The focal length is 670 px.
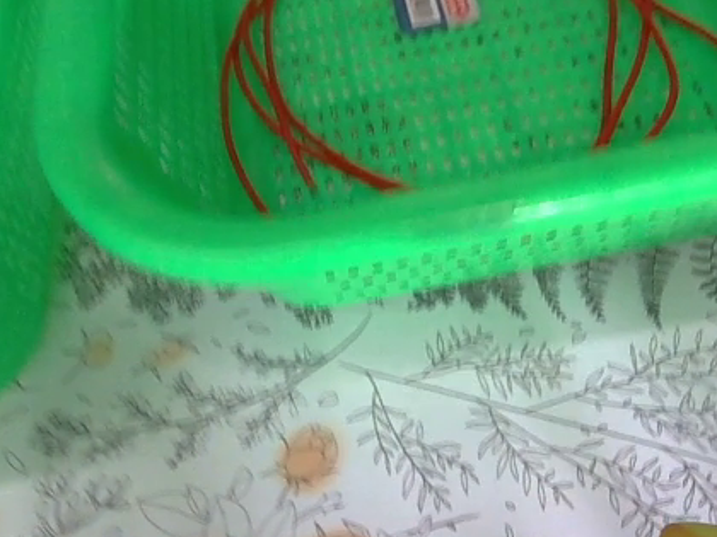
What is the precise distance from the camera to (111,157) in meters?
0.170

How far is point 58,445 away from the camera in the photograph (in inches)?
9.01

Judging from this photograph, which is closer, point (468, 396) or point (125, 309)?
point (468, 396)

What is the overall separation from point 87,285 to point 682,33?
0.847ft

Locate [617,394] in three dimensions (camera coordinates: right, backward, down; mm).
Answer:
(83, -218, 41)

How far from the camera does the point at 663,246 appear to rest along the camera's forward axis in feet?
0.793

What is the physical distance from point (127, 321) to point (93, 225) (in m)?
0.104

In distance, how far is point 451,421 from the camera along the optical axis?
0.219 meters

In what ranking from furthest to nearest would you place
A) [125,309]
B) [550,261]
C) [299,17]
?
[299,17], [125,309], [550,261]

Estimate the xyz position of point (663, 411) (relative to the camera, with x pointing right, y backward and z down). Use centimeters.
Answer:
(9.6, -21.4, 4.5)

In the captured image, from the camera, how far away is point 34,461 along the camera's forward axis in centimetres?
22.7

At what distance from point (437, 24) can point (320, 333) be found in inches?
5.91

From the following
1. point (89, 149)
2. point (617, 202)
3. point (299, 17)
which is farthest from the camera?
point (299, 17)

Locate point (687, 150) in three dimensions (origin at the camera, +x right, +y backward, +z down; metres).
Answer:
(0.069, -0.146, -0.025)

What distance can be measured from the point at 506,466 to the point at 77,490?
0.145m

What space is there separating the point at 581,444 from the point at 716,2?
0.187 meters

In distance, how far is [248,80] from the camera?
293 mm

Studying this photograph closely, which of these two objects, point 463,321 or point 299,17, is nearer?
point 463,321

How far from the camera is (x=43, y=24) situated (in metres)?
0.190

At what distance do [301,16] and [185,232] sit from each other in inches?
7.79

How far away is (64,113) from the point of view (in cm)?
17.3

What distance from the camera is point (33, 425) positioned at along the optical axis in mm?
234

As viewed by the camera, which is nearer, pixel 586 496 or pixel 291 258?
pixel 291 258
